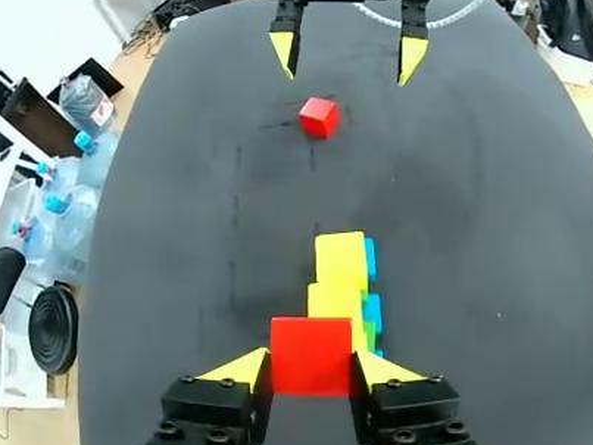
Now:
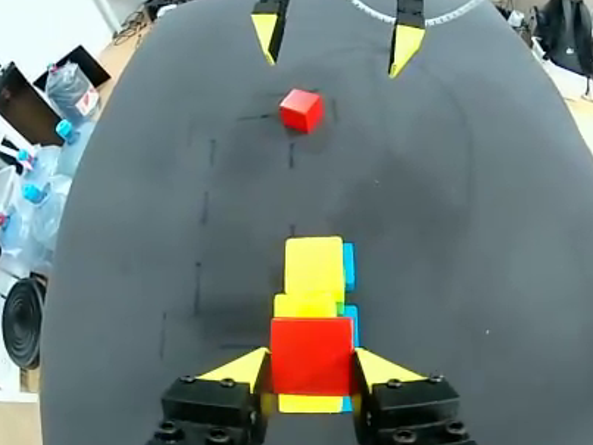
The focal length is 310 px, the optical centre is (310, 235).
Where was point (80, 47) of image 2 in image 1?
[91, 60]
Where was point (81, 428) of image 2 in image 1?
[119, 424]
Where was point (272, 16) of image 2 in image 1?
[289, 34]
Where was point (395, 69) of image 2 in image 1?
[403, 79]
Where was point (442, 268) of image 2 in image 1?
[455, 258]
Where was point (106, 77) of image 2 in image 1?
[119, 87]
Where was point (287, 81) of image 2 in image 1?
[304, 89]
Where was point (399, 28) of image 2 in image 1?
[405, 40]
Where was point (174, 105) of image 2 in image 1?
[196, 116]
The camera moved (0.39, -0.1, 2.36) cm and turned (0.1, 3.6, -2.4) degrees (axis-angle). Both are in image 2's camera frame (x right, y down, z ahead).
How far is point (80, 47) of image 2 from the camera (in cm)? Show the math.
Match in image 1: (91, 60)
Lens distortion: too large to triangulate
Depth ≈ 124.1 cm
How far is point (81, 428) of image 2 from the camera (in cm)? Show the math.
Match in image 1: (119, 424)
Lens distortion: too large to triangulate
Depth ≈ 20.5 cm
